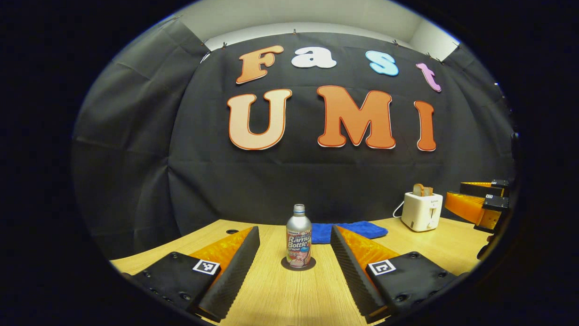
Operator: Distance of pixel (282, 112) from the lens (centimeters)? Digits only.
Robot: 55.8
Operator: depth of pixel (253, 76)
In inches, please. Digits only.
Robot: 22.0
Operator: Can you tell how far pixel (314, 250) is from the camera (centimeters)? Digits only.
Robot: 36.1
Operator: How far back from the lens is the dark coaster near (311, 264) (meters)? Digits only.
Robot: 0.290
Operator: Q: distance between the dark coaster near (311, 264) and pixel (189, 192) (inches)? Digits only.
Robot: 23.7
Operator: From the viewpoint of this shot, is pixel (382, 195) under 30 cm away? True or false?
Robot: false
